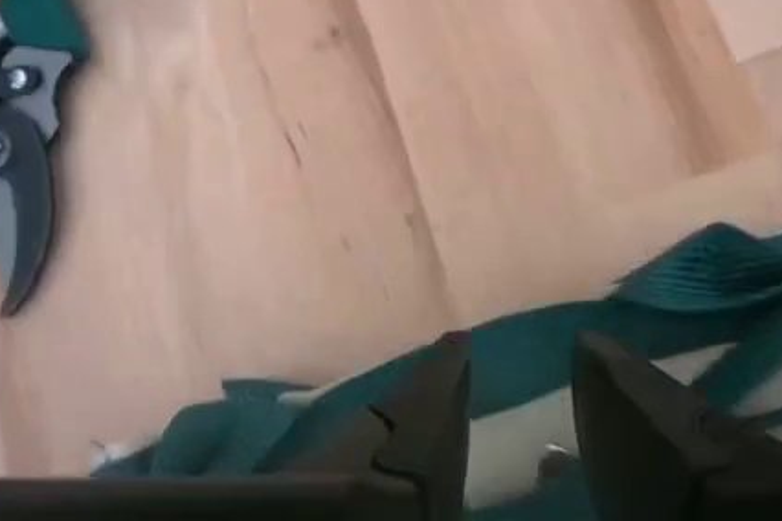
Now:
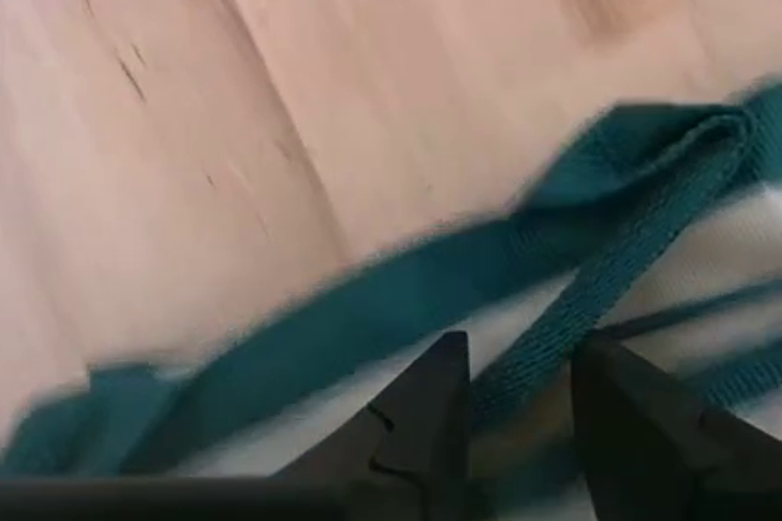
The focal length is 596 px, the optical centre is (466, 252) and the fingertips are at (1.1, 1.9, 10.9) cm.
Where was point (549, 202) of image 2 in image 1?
[633, 297]
